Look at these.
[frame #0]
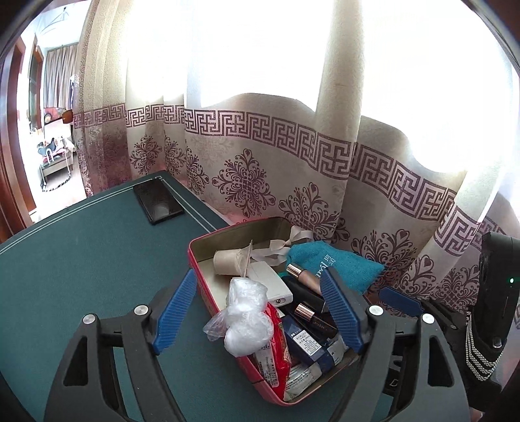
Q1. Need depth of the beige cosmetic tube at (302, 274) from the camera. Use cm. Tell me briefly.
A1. Approximately 23.7 centimetres.

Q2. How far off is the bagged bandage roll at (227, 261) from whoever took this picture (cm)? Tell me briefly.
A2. Somewhere near 27.0 centimetres.

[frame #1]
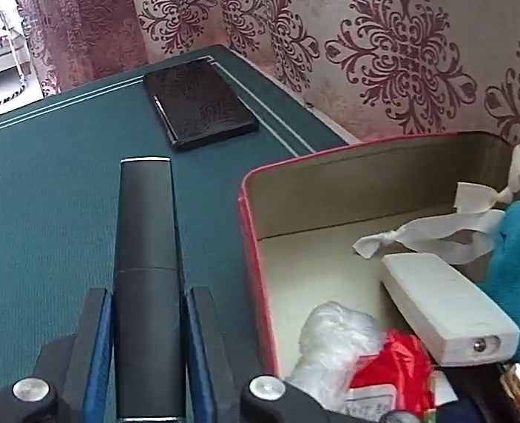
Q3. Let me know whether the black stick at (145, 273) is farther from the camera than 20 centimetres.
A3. no

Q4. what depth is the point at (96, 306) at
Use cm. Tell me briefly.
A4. Maybe 10.3 centimetres.

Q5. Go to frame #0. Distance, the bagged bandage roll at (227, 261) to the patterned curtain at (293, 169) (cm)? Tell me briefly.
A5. ~16.9 centimetres

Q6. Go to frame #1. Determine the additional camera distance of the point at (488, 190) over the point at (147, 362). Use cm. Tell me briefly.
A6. The point at (488, 190) is farther by 12.8 centimetres.

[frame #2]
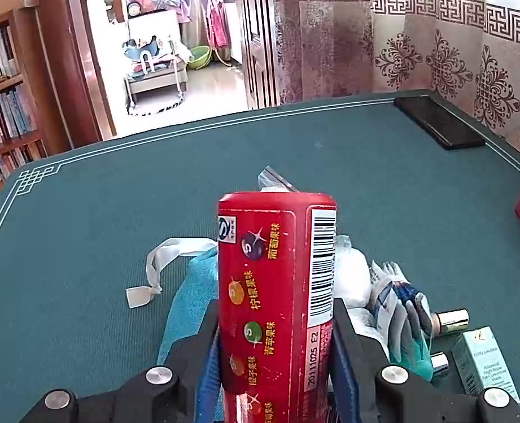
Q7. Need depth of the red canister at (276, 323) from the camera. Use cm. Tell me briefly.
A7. Somewhere near 8.8 centimetres.

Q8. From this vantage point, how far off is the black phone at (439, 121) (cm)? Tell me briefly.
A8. Depth: 46.0 centimetres.

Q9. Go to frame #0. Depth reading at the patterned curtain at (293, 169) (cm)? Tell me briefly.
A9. The depth is 29.9 centimetres.

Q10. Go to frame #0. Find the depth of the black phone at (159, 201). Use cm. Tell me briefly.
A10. Around 39.8 centimetres.

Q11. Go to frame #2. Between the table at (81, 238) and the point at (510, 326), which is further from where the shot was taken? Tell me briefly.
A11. Farther: the table at (81, 238)

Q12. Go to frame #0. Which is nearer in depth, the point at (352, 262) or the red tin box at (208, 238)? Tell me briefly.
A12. the point at (352, 262)

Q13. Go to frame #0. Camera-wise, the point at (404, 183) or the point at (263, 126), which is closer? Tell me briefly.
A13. The point at (404, 183) is the nearer one.

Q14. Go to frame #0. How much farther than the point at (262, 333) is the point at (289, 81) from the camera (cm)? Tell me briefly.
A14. Depth difference is 8.6 centimetres.

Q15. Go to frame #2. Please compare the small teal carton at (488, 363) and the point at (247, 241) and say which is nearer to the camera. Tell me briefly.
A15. The point at (247, 241) is in front.

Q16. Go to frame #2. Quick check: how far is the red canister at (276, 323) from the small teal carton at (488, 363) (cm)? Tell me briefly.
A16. The distance is about 17.7 centimetres.

